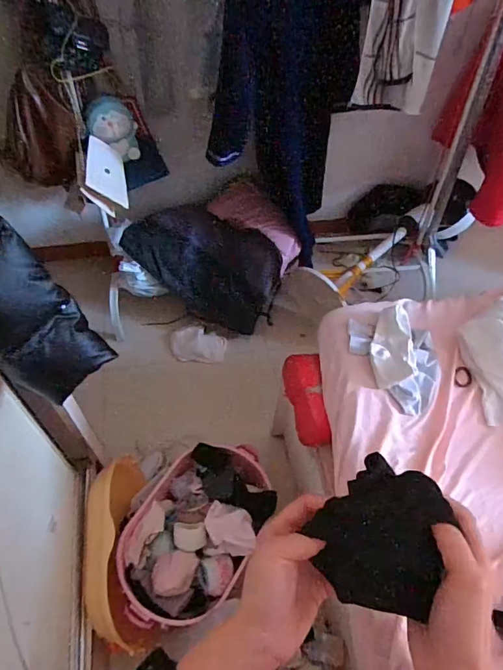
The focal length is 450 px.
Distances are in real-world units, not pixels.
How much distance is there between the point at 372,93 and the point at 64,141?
3.127 feet

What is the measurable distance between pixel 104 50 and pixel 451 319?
1.219 metres

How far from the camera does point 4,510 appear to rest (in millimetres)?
730

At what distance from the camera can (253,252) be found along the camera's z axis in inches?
65.11

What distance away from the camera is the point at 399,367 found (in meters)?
0.870

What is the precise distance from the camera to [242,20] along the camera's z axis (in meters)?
1.436

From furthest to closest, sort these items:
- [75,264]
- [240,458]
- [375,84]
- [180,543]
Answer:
[75,264], [375,84], [240,458], [180,543]

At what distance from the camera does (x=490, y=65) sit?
4.387 ft

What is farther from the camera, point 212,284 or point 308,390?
point 212,284

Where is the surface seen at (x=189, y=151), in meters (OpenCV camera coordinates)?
(-0.219, -0.647, 1.579)

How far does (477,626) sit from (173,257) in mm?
1515

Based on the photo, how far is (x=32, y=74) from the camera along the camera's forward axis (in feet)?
3.974

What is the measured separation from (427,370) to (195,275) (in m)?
1.005

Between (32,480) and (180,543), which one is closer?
(32,480)

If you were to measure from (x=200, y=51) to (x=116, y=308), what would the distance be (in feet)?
2.986

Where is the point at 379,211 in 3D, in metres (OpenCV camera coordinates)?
(0.529, -0.512, 1.855)

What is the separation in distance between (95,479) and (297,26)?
1557 mm

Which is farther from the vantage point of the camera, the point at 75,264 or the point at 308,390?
the point at 75,264

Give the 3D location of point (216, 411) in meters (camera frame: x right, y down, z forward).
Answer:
(-0.128, 0.281, 1.646)

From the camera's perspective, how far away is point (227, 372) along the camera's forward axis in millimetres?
1686

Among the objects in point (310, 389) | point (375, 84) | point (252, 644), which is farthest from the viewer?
point (375, 84)

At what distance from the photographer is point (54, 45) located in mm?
1206

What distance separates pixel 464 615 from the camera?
0.297 meters
